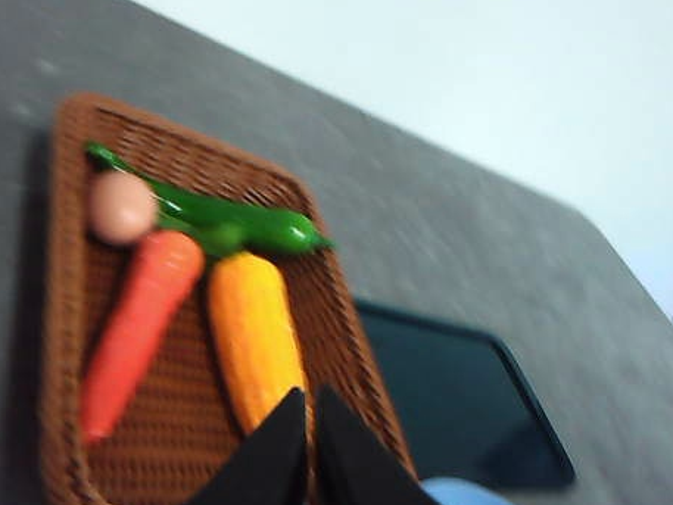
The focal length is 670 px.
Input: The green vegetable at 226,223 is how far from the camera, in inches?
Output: 17.6 inches
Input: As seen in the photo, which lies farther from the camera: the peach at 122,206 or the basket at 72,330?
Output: the peach
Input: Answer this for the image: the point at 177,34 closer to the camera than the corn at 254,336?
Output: no
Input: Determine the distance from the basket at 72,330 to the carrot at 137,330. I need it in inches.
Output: 2.2 inches
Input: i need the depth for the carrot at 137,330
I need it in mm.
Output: 346 millimeters
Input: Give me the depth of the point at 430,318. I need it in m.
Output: 0.624 meters
